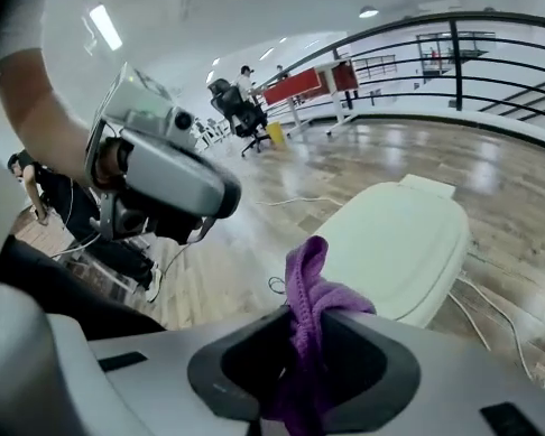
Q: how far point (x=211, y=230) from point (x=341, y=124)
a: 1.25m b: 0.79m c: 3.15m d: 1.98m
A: d
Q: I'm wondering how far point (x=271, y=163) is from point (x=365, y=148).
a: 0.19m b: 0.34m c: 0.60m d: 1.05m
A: d
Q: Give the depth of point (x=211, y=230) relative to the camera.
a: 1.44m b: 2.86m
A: a
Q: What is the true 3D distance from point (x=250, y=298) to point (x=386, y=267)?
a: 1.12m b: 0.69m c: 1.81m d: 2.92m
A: b
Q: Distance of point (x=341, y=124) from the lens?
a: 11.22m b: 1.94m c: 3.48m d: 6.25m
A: b
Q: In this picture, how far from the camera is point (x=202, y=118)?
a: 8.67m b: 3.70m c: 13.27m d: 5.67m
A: d
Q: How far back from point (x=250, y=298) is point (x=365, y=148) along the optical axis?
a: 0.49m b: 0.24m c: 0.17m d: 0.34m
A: a
